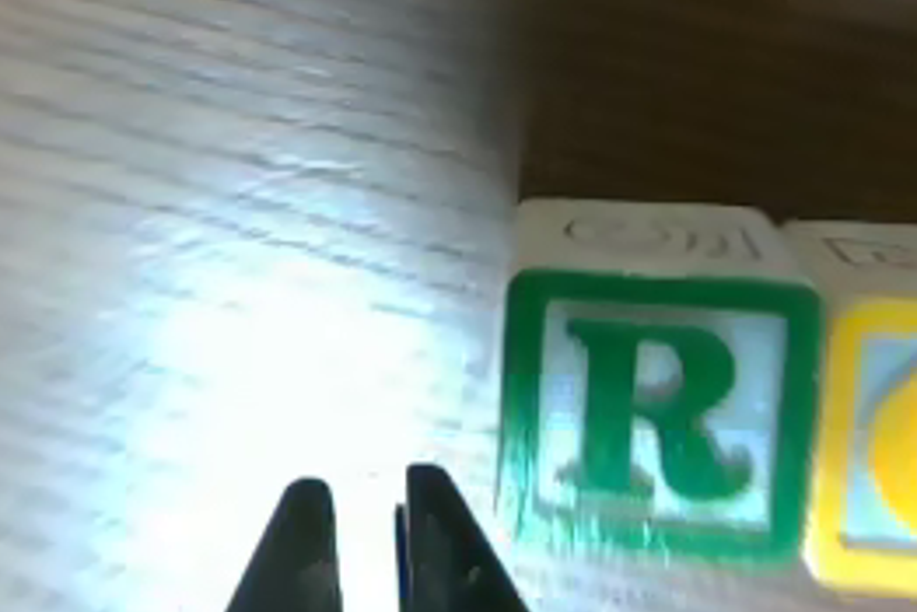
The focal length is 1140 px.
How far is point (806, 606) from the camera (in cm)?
14.5
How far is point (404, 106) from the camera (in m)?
0.142
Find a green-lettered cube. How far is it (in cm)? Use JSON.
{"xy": [656, 292], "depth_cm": 11.0}
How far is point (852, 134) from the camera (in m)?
0.133
